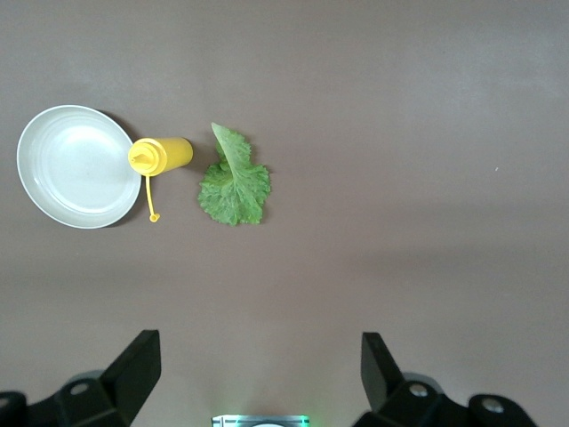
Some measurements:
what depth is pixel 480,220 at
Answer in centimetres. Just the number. 58.9
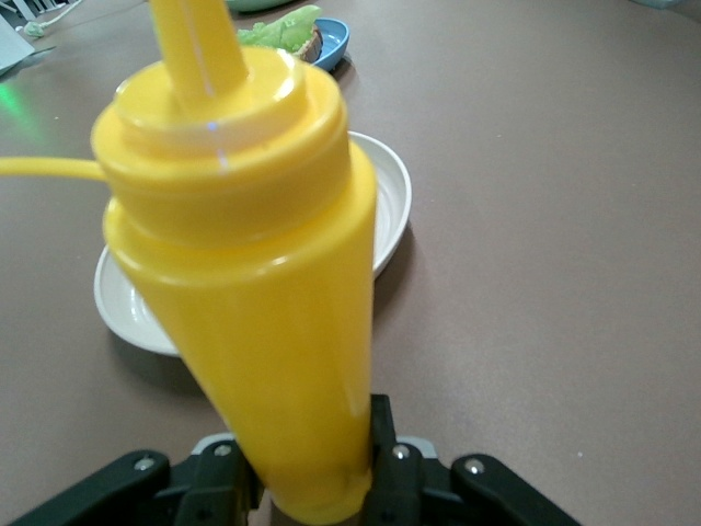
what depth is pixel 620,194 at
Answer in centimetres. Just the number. 24.1
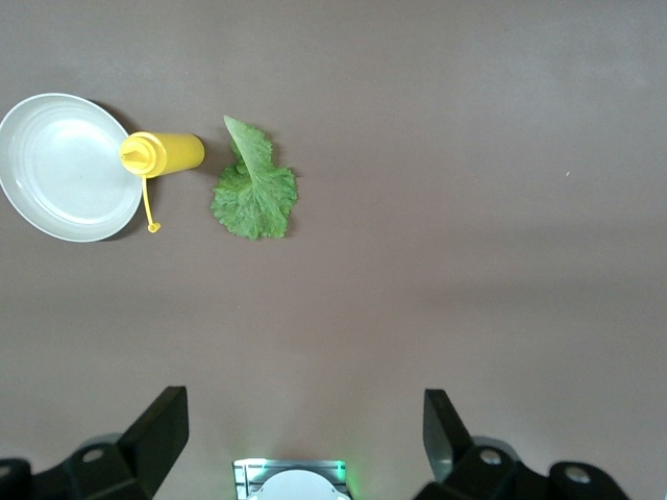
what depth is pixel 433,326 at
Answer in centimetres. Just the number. 62.5
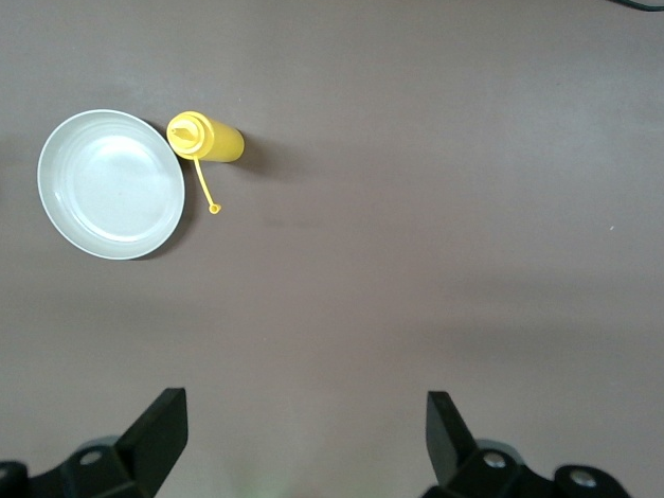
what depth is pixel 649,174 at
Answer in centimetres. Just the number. 53.9
